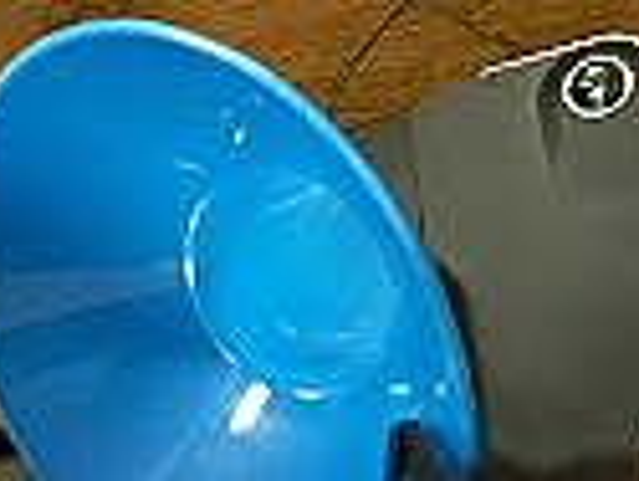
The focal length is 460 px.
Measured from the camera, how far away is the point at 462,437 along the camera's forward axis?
99mm

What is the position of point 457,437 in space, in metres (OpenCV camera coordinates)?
(0.031, 0.044, 0.101)

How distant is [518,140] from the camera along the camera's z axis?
421 millimetres

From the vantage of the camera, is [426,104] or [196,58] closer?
[196,58]

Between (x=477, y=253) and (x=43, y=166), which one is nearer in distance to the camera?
(x=43, y=166)

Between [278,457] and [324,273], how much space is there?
2.70 inches

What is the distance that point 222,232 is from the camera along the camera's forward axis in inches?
6.84

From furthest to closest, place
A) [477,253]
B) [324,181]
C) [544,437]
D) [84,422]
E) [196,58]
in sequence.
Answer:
[477,253]
[544,437]
[84,422]
[324,181]
[196,58]

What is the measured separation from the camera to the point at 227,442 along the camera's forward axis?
0.17 metres

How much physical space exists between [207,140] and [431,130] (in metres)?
0.36

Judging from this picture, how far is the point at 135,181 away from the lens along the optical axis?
16.5 cm

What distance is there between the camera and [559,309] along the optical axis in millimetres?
377

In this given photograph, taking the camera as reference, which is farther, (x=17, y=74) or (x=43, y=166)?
(x=43, y=166)

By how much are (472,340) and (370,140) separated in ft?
0.93

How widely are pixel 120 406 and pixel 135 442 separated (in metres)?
0.01

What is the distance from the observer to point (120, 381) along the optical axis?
17.5cm

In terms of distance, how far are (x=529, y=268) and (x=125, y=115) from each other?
356mm

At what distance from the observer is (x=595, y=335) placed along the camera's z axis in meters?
0.36

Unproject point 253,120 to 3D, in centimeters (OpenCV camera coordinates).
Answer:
(-1.9, -3.5, 13.4)

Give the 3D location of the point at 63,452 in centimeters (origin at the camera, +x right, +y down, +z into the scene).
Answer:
(-8.6, 7.2, 16.4)

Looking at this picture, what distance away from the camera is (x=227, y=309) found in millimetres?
181

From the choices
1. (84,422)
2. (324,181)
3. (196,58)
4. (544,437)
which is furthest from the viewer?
(544,437)

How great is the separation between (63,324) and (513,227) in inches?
14.23
